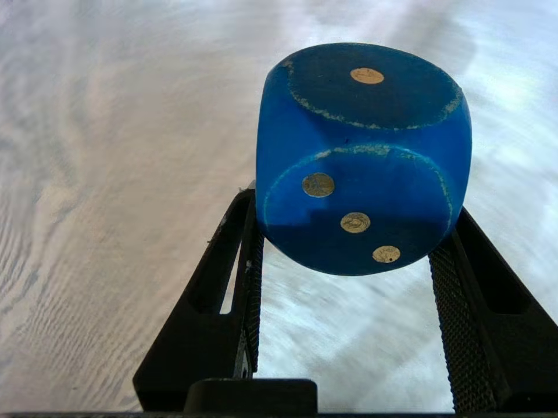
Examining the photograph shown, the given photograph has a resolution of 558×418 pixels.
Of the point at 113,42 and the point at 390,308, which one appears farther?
the point at 390,308

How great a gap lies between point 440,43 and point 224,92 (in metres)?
0.18

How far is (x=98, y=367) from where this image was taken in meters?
0.50

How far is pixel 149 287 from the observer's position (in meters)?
0.42

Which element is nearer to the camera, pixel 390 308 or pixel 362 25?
pixel 362 25

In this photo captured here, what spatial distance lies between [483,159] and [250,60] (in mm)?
238

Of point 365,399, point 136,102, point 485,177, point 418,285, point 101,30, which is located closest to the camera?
point 101,30

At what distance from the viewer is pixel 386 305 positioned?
0.46 metres

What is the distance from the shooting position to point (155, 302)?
0.43 metres

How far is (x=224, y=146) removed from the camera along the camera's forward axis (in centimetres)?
33.7

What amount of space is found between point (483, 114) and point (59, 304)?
472mm

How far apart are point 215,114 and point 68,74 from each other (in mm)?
109

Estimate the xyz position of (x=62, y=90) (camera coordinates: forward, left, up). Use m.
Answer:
(0.303, 0.164, 0.090)

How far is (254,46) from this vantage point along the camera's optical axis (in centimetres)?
29.2

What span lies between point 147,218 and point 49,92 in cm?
12.9

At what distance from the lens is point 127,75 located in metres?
0.30

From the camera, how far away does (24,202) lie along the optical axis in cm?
35.5

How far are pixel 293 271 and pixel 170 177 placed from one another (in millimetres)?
162

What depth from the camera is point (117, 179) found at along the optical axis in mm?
347

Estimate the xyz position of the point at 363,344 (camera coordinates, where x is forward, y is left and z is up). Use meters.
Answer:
(0.499, -0.113, -0.182)

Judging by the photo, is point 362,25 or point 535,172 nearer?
point 362,25

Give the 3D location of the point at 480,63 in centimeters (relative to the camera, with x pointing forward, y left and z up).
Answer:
(30.4, -16.8, 12.2)

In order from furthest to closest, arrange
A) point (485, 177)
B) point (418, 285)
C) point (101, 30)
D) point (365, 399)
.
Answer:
point (365, 399) → point (418, 285) → point (485, 177) → point (101, 30)
